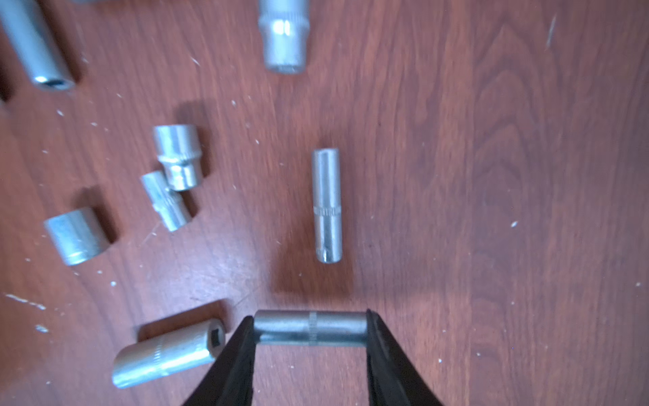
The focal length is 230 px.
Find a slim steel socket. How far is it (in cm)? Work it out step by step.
Position in the image: (325, 166)
Edge pixels: (325, 149), (329, 263)
Apparent span = √((329 - 325)² + (263 - 149)²) = 114 px
True span ≈ 4.4 cm
Depth = focal length × true span / apparent span = 230 × 4.4 / 114 = 8.9 cm
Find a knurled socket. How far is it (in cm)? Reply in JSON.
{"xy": [179, 151], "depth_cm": 8.4}
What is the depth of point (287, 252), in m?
0.107
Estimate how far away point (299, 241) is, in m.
0.105
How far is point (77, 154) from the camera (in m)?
0.096
